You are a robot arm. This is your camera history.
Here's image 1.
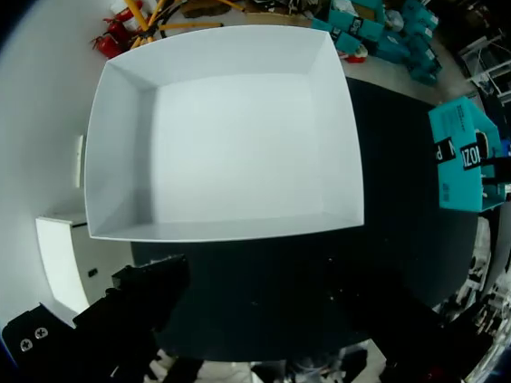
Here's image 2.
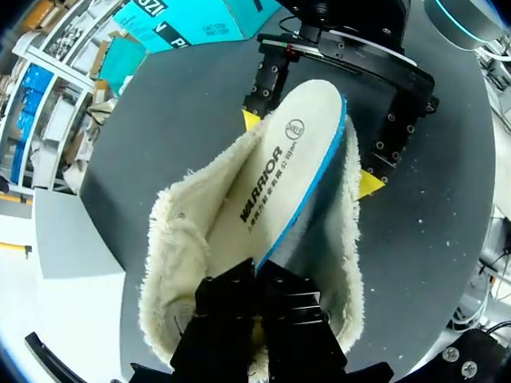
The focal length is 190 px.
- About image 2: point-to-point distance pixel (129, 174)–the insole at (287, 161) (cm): 25.6
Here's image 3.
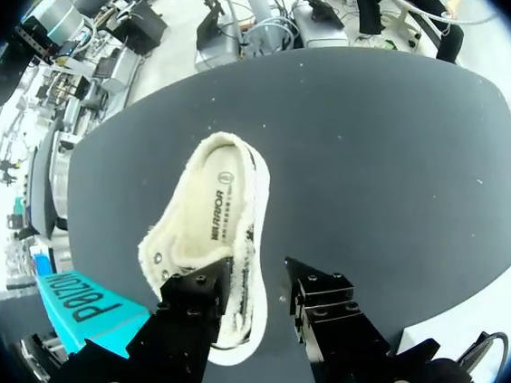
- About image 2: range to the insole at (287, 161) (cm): 10.3
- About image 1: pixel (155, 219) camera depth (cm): 33.8
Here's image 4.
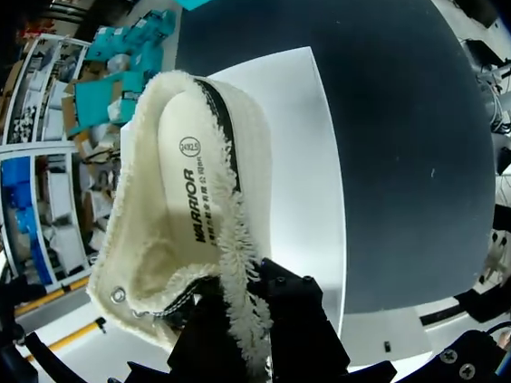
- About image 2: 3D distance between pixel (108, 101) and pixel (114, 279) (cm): 166.4
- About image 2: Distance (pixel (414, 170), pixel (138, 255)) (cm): 33.2
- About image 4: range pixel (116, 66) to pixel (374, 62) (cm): 208.8
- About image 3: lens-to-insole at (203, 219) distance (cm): 18.1
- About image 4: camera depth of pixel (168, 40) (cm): 128.1
